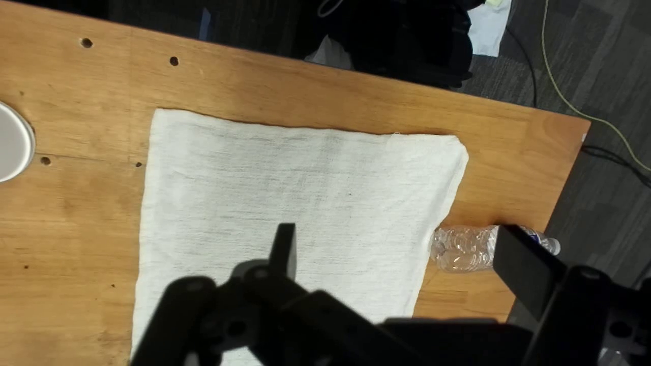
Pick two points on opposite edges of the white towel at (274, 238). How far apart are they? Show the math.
Actual size: about 38.8 cm
Edge pixels: (140, 226), (428, 253)
Size in the image = sqrt((428 - 140)^2 + (253 - 226)^2) = 289 px
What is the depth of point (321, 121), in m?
0.45
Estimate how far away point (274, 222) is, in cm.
47.9
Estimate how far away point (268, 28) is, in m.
1.19
